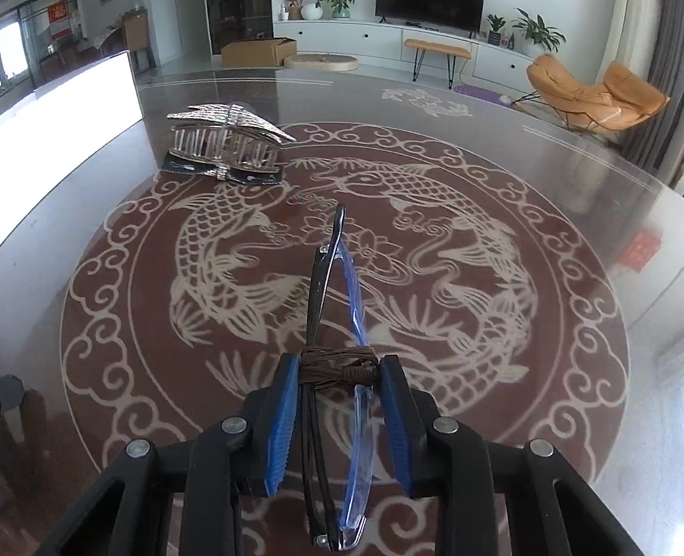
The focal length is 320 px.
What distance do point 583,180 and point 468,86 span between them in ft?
7.79

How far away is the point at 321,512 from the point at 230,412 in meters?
0.05

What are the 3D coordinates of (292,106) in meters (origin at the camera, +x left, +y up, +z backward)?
(0.054, 0.191, -0.321)

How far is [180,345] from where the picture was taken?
0.14 meters

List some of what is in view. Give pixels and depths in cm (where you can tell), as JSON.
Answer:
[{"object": "brown cord", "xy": [338, 361]}, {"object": "table", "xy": [594, 215], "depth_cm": 21.6}, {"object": "sparkly hair clip", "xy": [227, 142], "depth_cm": 18.9}]

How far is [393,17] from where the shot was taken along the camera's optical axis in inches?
79.39

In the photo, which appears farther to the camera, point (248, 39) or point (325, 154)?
point (248, 39)

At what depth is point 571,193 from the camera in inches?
9.20

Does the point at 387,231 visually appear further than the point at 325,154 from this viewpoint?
No

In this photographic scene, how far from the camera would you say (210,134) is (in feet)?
0.60

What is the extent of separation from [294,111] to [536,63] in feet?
6.53

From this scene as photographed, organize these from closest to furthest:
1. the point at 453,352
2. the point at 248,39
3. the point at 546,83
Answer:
the point at 453,352 < the point at 546,83 < the point at 248,39

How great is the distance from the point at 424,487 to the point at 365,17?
307.4 centimetres

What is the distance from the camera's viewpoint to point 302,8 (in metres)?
2.10

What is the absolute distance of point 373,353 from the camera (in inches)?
4.96

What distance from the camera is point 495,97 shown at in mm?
1899

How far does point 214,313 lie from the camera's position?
0.15 meters

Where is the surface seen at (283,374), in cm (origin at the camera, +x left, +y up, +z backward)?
(1.8, -3.0, -9.7)
